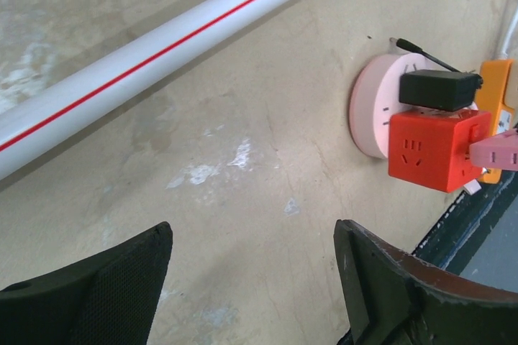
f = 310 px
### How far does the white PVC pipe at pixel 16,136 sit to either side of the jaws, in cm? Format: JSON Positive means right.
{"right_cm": -11.5}

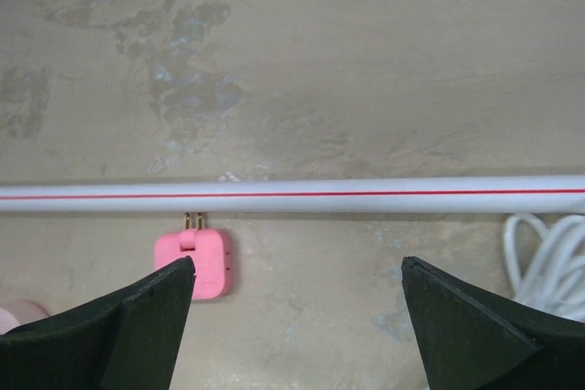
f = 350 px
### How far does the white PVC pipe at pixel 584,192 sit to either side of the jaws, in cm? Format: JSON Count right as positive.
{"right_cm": 17.5}

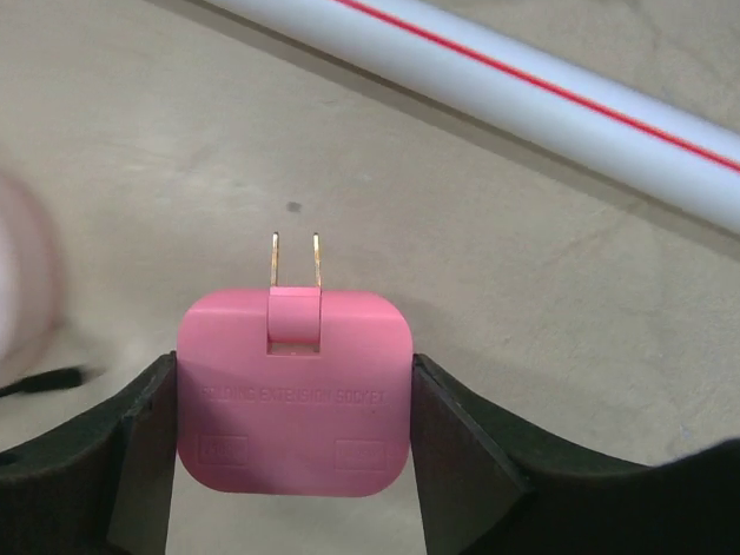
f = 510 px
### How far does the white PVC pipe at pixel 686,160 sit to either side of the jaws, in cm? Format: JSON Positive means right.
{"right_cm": 11.3}

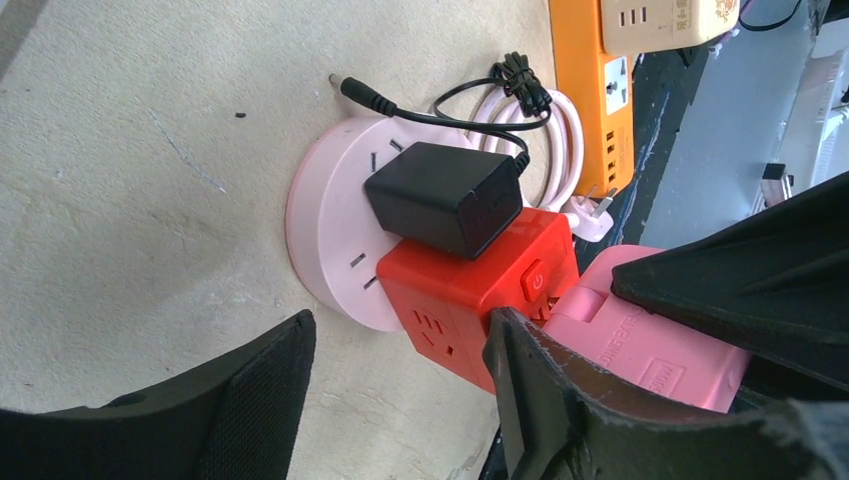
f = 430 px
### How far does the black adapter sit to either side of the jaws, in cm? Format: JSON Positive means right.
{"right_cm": 1.2}

